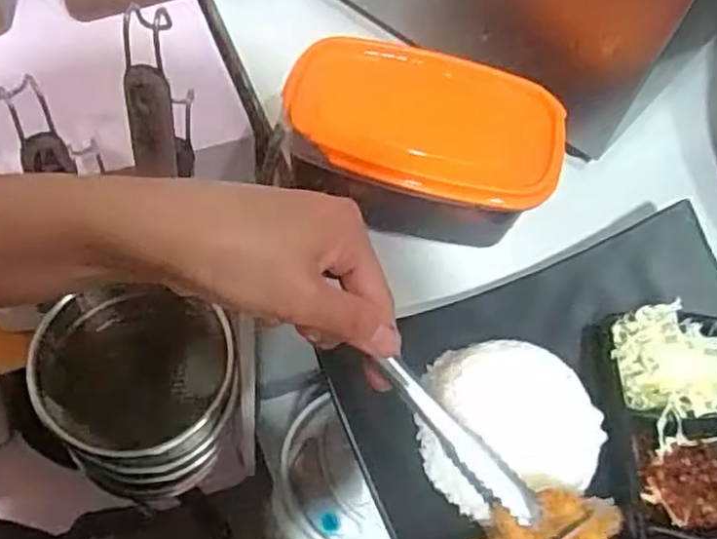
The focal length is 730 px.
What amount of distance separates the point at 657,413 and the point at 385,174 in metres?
0.191

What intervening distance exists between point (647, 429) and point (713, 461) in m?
0.037

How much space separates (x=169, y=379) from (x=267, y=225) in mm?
372

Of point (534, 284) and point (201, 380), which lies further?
point (201, 380)

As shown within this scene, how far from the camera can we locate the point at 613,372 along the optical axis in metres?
0.405

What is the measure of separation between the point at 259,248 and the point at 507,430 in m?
0.161

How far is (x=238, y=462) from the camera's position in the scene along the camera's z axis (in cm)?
118.1

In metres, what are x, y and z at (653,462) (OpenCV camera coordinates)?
(0.151, 0.099, 0.387)

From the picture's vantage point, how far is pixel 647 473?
387 millimetres

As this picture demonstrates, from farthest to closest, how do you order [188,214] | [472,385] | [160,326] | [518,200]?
[160,326] → [518,200] → [472,385] → [188,214]

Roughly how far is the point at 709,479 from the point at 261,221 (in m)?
0.269

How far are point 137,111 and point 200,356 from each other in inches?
10.02

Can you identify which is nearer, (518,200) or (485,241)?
(518,200)

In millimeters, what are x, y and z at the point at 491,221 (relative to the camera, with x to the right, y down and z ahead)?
(85, -31, 477)

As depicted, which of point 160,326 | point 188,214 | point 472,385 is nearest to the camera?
point 188,214

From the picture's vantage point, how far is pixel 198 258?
275mm

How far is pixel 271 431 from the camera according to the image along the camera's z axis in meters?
1.294

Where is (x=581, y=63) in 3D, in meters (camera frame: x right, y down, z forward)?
(0.161, -0.149, 0.539)

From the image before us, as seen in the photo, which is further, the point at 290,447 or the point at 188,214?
the point at 290,447

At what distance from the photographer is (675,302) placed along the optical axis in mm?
406

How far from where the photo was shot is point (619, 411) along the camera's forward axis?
0.399 m

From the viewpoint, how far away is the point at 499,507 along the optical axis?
0.314 m

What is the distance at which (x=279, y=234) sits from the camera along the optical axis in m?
0.292
